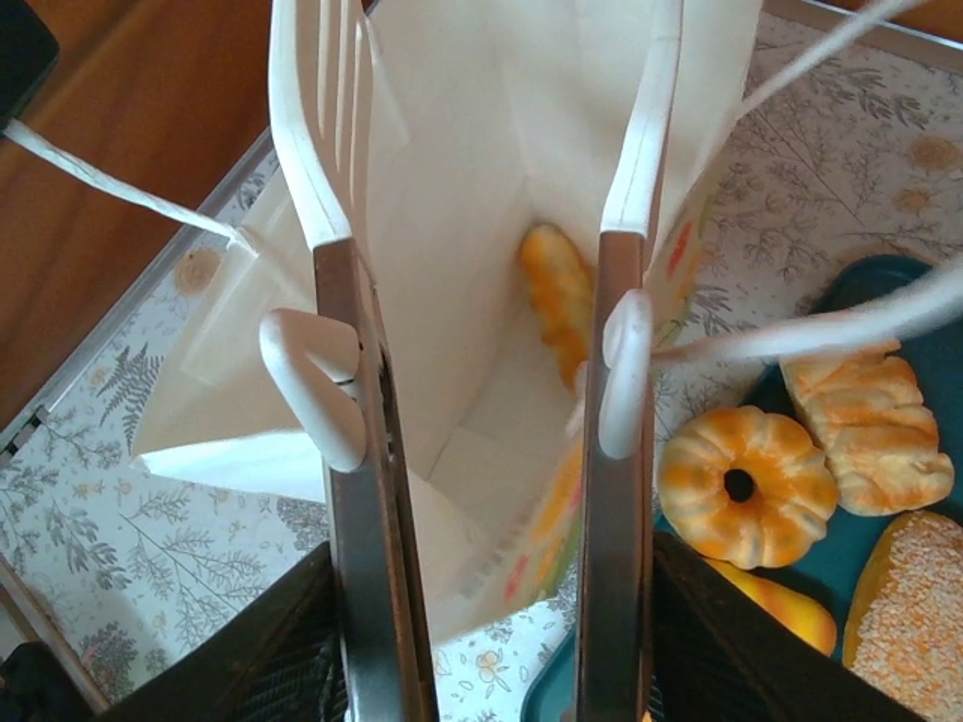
### On which side should I place a label so it stays clear of the tray near 823,575, right or left?
Options: left | right
left

### Which thirds line could the tray near 823,575 reach without crossing the centre of the frame: right or left?
Options: right | left
right

